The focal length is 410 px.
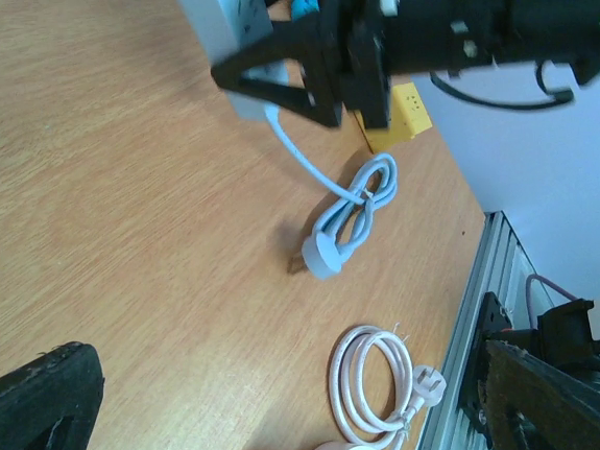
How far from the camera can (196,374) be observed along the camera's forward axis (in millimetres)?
257

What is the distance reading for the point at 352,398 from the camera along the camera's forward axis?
1.131 feet

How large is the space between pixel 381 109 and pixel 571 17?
0.302 ft

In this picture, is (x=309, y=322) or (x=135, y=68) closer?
(x=135, y=68)

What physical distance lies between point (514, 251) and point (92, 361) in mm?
790

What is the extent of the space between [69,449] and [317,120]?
0.646 feet

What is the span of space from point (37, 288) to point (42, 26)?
0.17 m

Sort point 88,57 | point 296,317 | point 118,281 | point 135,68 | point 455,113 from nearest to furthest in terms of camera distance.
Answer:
point 118,281, point 88,57, point 135,68, point 296,317, point 455,113

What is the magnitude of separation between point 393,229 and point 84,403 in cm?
42.3

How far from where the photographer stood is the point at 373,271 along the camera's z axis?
424 millimetres

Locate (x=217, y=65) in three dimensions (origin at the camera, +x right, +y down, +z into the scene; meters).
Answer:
(-0.047, -0.091, 0.229)

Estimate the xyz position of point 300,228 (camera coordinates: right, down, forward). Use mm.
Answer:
(0, 3, 363)

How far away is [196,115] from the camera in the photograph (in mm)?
317

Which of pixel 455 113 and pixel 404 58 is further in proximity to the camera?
pixel 455 113

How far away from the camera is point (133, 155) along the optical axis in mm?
269

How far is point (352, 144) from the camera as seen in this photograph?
462mm

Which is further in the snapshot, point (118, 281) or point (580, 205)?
point (580, 205)

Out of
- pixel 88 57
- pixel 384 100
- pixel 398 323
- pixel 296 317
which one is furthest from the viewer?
pixel 398 323

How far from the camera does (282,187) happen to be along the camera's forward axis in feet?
1.19

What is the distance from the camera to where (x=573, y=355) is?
1.474ft

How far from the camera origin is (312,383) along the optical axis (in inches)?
12.72

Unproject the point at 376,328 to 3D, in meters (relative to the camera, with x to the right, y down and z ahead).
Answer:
(0.071, 0.097, 0.386)

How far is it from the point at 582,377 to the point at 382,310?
0.745 feet
